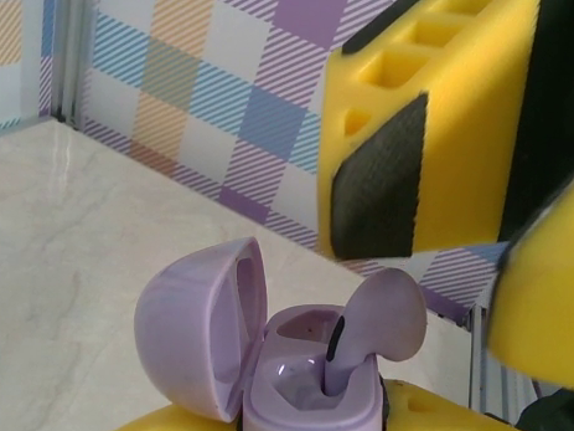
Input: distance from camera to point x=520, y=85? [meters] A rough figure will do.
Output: Approx. 0.09 m.
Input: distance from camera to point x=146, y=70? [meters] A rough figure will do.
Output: Approx. 0.77 m.
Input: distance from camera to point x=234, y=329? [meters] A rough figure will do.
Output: Approx. 0.08 m.
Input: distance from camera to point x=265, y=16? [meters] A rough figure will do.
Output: Approx. 0.67 m.
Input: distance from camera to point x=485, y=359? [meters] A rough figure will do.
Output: Approx. 0.63 m.
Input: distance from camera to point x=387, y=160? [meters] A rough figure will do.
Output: Approx. 0.07 m.
